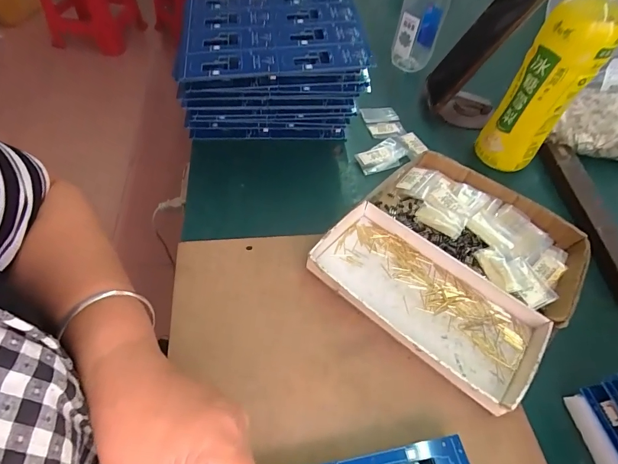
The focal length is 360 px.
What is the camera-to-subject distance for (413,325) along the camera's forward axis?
30.8 cm

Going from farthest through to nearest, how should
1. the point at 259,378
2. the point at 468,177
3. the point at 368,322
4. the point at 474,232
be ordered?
the point at 468,177 → the point at 474,232 → the point at 368,322 → the point at 259,378

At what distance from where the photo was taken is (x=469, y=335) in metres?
0.307

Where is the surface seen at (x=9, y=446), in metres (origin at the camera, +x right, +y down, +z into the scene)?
(-0.121, 0.087, 0.144)

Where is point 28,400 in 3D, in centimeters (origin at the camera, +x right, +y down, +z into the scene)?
(-12.2, 7.3, 15.4)

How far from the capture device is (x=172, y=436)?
0.579 feet

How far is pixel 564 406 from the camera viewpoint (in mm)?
283

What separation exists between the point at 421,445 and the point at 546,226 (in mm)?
254

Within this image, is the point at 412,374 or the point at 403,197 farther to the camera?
the point at 403,197

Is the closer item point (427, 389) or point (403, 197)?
point (427, 389)

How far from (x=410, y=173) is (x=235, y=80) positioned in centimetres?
21.1

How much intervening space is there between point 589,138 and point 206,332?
482mm

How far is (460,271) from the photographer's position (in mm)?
338

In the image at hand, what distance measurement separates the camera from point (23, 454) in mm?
147

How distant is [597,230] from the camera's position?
376mm

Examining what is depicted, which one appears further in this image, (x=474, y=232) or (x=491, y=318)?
(x=474, y=232)

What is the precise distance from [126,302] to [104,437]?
8.8cm

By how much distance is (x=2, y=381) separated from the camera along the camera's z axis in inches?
5.89

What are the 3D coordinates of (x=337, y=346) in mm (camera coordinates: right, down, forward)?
(23, 92, 294)

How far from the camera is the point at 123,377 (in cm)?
19.4

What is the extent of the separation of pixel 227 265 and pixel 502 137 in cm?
33.5

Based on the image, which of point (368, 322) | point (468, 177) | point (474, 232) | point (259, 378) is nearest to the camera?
point (259, 378)

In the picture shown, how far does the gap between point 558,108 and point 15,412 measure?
0.478 m
